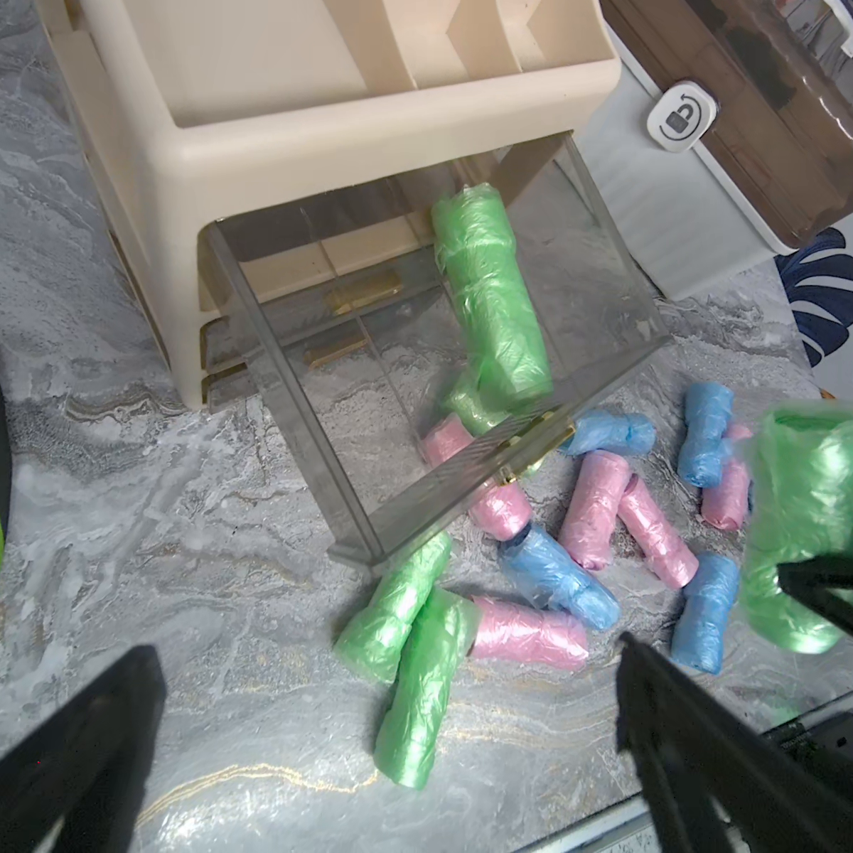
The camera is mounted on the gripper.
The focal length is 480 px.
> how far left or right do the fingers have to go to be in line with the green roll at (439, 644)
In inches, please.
right by 1.3
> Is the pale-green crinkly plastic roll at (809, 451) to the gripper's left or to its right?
right
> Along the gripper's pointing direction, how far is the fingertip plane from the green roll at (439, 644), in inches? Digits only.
6.6
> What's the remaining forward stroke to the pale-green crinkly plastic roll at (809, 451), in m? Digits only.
0.113
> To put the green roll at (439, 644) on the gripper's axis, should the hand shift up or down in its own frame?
down
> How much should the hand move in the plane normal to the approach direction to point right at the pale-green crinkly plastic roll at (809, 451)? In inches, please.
right by 7.1; down by 0.9
